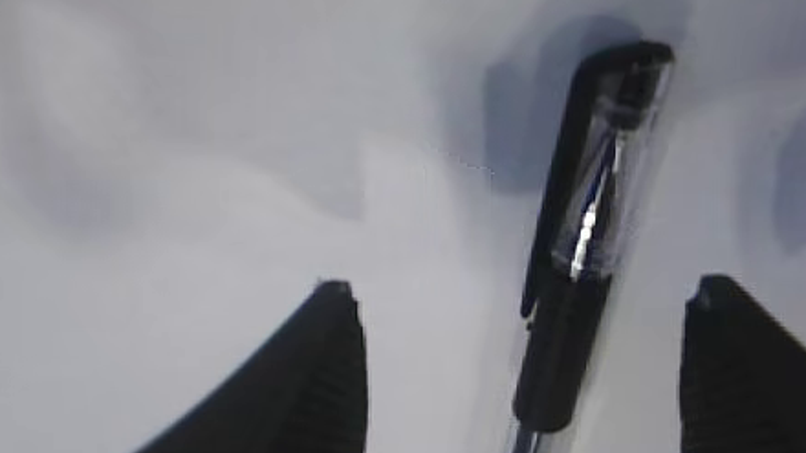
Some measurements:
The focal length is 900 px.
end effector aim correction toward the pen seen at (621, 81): 1 cm to the right; 3 cm up.
